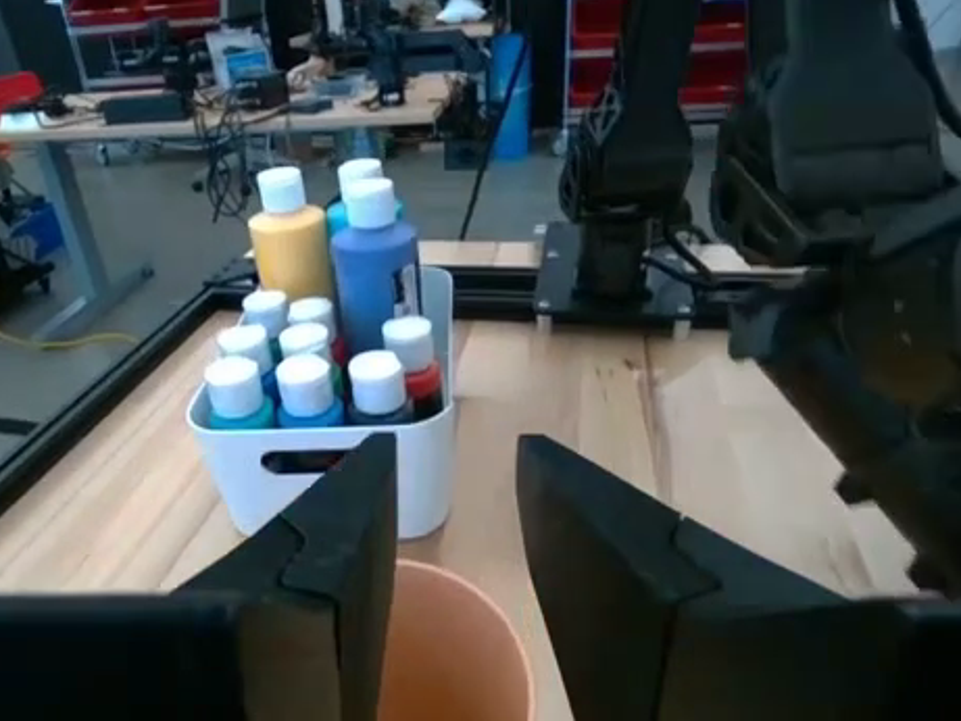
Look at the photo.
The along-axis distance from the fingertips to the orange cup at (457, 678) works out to 5 cm.
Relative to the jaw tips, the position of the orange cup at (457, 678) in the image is lower.
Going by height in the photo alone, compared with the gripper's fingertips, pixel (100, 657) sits lower.
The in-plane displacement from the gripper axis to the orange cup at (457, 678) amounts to 1 cm right and 9 cm down.
